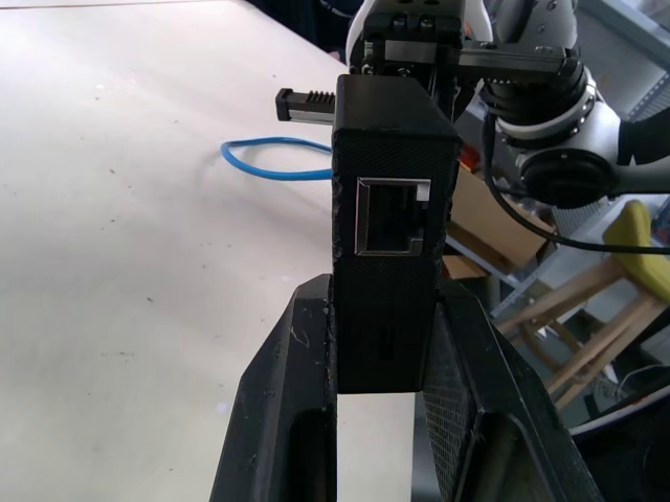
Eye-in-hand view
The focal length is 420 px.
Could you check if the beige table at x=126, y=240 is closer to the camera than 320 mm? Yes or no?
yes
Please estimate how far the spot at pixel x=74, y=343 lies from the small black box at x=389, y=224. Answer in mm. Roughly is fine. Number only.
153
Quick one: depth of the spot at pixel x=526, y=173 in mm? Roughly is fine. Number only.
303
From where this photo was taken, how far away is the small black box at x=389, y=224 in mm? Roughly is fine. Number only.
78
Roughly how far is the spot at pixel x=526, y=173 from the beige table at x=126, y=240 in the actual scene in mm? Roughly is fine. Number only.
270
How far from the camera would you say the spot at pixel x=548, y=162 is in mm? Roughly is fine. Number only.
288
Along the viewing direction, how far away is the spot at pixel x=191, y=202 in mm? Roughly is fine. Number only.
266
